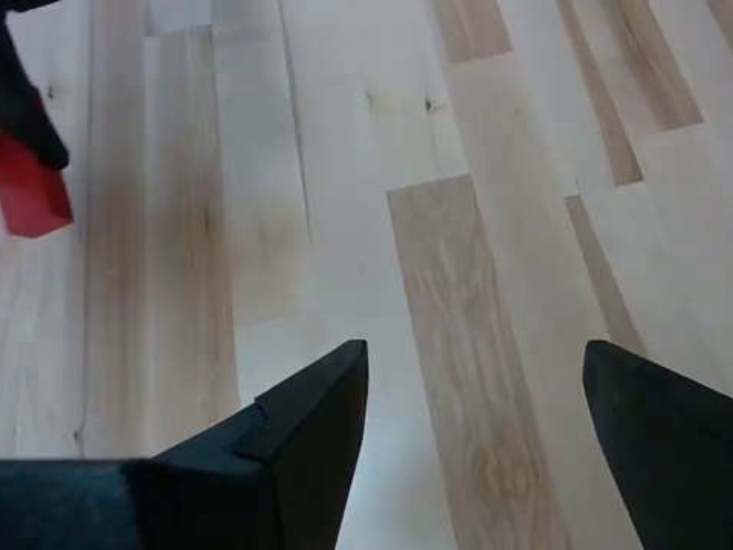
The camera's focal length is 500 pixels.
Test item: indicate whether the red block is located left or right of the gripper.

left

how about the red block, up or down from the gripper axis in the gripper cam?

up

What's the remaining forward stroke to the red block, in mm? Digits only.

128

